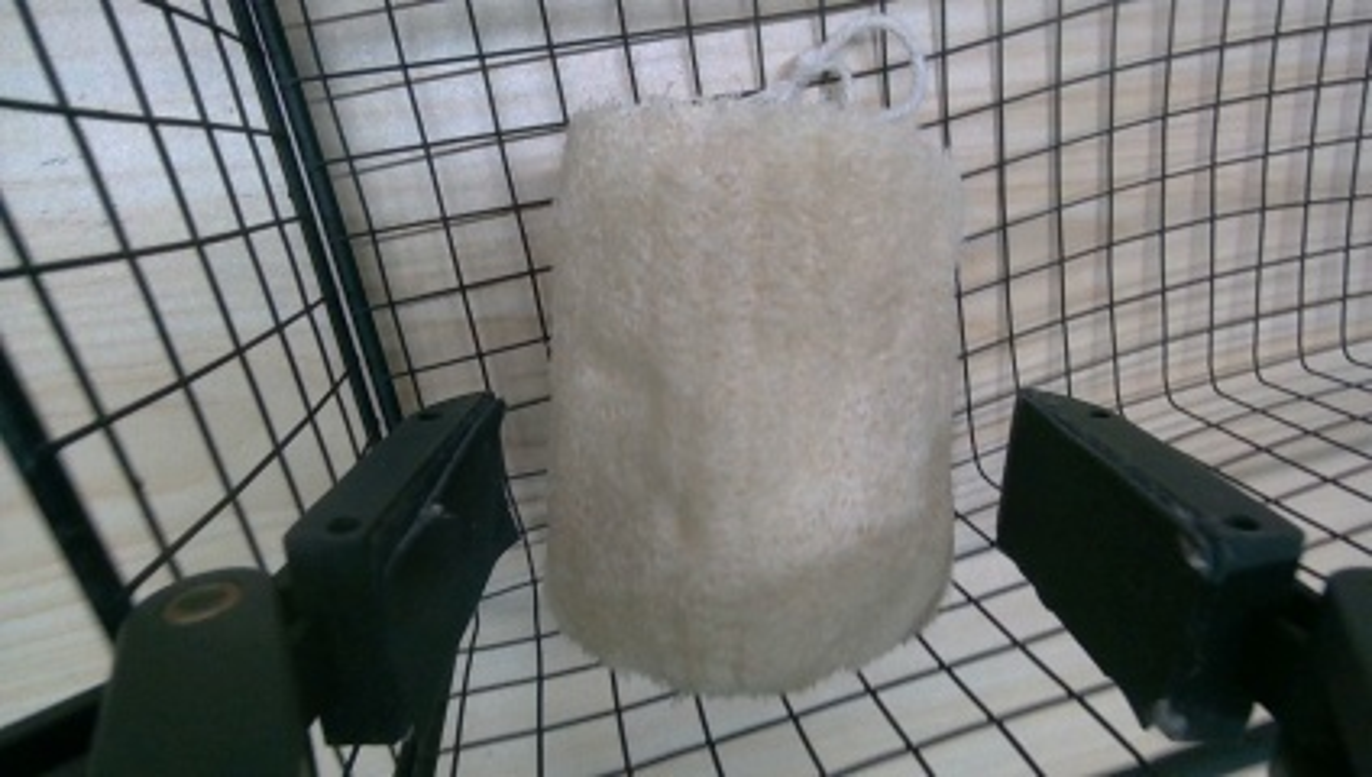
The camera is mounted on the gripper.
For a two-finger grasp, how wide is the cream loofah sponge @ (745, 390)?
~0.06 m.
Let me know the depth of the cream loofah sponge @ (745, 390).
~0.09 m.
